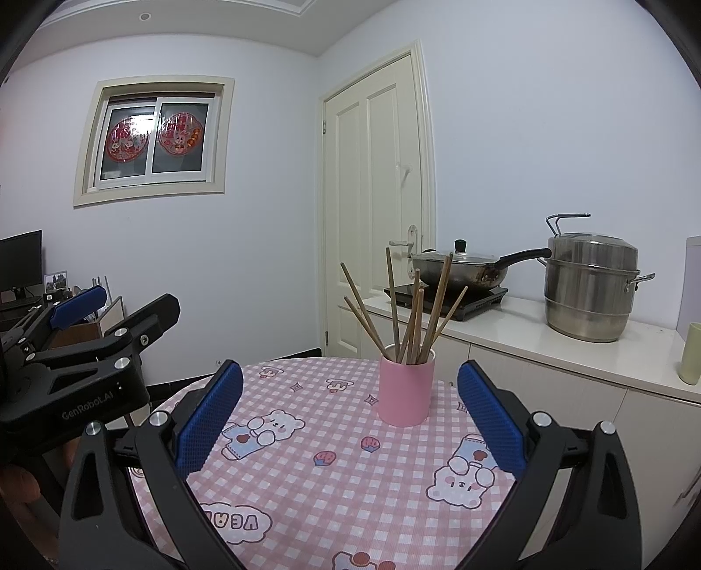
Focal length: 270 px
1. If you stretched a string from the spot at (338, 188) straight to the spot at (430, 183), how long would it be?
73.2 cm
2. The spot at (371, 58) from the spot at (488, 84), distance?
87.1 cm
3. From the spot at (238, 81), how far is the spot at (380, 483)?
216.0 cm
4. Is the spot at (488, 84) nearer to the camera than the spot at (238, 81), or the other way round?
The spot at (488, 84)
